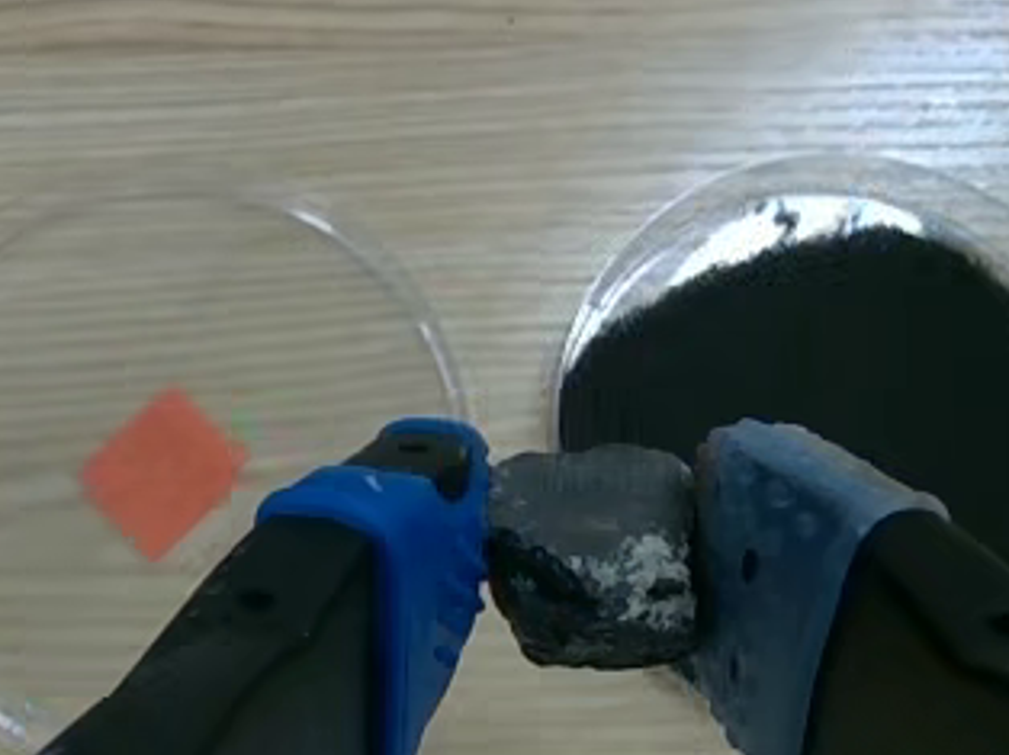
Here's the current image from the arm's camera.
Give me the depth of the dark grey mineral.
1: 31.5 cm 2: 66.6 cm 3: 14.9 cm 4: 141.1 cm
3: 14.9 cm
Would you mind estimating how wide the dark grey mineral is?
2.5 cm
I'd like the distance from the camera to the empty petri dish.
1: 19.3 cm 2: 39.8 cm
1: 19.3 cm
Can you measure the empty petri dish at (53,393) to the dark grey mineral at (586,573)?
1: 9.2 cm 2: 16.0 cm
1: 9.2 cm
